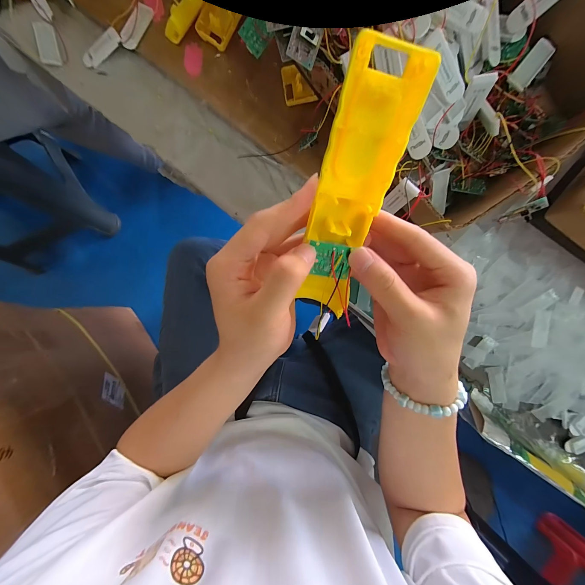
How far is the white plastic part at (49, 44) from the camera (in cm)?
32.2
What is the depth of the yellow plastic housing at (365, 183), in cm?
16.1
